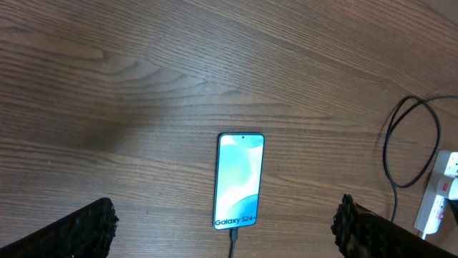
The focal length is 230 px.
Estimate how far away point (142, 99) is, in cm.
30.4
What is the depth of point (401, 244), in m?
0.063
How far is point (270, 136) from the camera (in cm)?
38.2
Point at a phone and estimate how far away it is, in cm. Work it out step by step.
Pixel: (240, 146)
Endpoints: (235, 227), (242, 133)
Span in pixels = √((242 - 235)² + (227 - 133)²) = 94 px
Physical span ≈ 15.7 cm
Depth = focal length · physical span / span in pixels = 230 · 15.7 / 94 = 38.4 cm
